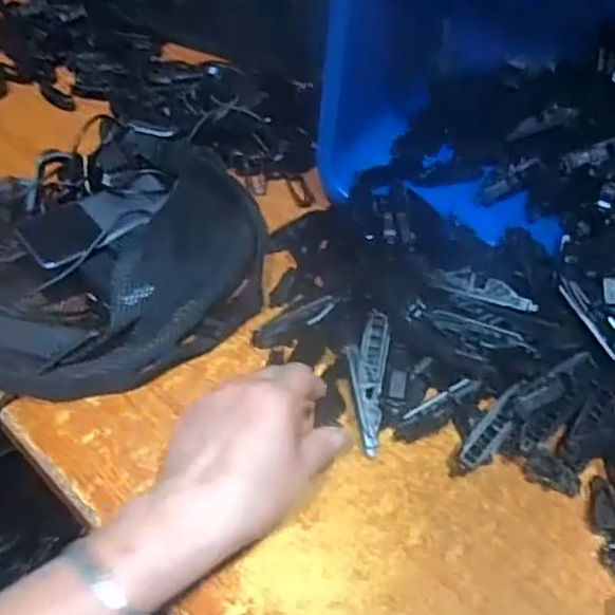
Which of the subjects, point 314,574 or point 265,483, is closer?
point 265,483

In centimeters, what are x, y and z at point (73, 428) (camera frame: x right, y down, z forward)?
(-16.3, 8.4, 45.5)

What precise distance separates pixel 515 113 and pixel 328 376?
410 millimetres

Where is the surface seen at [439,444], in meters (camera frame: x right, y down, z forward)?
(0.095, 0.098, 0.471)

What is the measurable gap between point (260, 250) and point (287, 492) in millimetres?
248

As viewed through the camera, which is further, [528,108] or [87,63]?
[87,63]

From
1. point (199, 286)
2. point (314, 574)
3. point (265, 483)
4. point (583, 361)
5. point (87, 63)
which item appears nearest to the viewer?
point (265, 483)

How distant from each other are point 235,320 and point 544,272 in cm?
24.9

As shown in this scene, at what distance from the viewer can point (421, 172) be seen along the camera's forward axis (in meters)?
0.648

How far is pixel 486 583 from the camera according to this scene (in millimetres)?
400

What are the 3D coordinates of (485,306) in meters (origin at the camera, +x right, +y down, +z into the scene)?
(0.131, 0.000, 0.480)

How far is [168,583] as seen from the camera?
0.312 metres

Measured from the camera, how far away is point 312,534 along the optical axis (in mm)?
415

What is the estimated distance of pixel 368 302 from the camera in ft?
1.726

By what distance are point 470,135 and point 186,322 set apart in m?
0.411

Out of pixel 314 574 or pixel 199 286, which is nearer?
pixel 314 574

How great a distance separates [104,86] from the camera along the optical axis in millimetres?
787

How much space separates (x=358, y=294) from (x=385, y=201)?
0.116 m

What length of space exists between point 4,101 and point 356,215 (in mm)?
455

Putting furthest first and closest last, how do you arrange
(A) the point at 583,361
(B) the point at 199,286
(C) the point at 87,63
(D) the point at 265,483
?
1. (C) the point at 87,63
2. (B) the point at 199,286
3. (A) the point at 583,361
4. (D) the point at 265,483

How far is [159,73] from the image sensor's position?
0.768 metres

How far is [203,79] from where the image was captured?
740 millimetres

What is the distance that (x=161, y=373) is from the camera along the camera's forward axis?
1.635 feet
